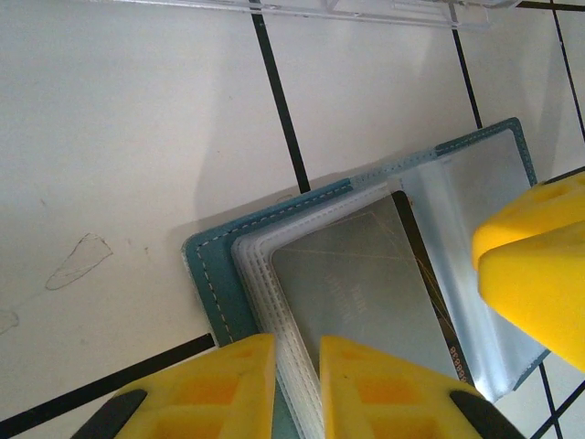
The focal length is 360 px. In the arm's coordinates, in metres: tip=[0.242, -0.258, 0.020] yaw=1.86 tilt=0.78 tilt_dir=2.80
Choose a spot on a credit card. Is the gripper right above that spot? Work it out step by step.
Credit card: pixel (356, 283)
Going straight down, the gripper lands at: (293, 352)
Error right in the image ≈ 0.022 m
Error up in the image ≈ 0.017 m
Image right, in the arm's axes = (cos(yaw), sin(yaw)) = (cos(1.86), sin(1.86)) = (-0.285, 0.958)
Image up, in the arm's axes = (-sin(yaw), cos(yaw)) = (-0.958, -0.285)
Move = error right · image right + error up · image up = 0.022 · (-0.285, 0.958) + 0.017 · (-0.958, -0.285) = (-0.023, 0.016) m
New position = tip + move = (0.242, -0.258) + (-0.023, 0.016) = (0.219, -0.242) m
Distance to move = √((-0.023)² + 0.016²) = 0.028 m
Lined up (within 0.02 m)? 0.028 ≥ 0.02, so no
